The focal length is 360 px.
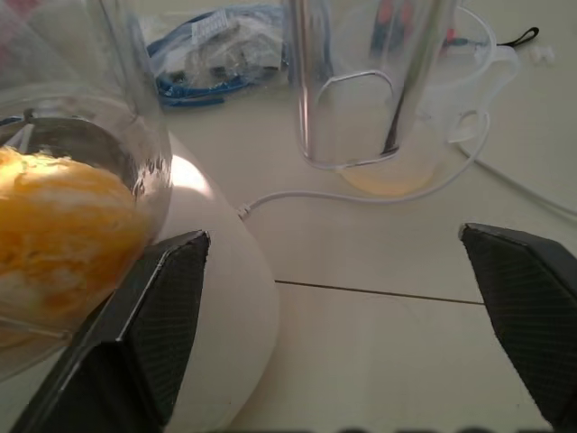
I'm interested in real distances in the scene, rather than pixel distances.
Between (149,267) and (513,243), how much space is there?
78 mm

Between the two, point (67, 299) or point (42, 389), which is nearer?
point (42, 389)

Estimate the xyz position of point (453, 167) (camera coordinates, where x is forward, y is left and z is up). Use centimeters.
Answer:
(28.8, -13.8, 4.0)

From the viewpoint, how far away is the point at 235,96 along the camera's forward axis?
1.151 feet

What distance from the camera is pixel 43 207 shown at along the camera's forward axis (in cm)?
7.6

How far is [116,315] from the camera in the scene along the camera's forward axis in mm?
61

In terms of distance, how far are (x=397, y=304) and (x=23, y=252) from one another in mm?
208

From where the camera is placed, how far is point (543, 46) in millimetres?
372

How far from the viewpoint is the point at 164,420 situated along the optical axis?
6.7 cm

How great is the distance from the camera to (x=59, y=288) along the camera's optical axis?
7.3 cm

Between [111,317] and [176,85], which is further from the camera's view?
[176,85]

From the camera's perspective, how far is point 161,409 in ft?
0.218

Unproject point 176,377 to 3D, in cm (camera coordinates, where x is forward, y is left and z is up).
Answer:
(7.3, 2.2, -3.3)

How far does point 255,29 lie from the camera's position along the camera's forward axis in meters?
0.338

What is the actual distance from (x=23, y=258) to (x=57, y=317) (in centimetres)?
1.4

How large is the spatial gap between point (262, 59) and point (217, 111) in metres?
0.065

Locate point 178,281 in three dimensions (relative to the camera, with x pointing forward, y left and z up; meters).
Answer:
(0.077, 0.023, -0.014)

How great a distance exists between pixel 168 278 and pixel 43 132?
67 millimetres

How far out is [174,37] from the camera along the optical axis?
36.0 centimetres

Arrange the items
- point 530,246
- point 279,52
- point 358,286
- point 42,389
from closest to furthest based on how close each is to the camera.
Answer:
point 42,389 → point 530,246 → point 358,286 → point 279,52

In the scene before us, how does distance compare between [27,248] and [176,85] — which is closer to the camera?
[27,248]

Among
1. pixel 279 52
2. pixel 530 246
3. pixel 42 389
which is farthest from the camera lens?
pixel 279 52
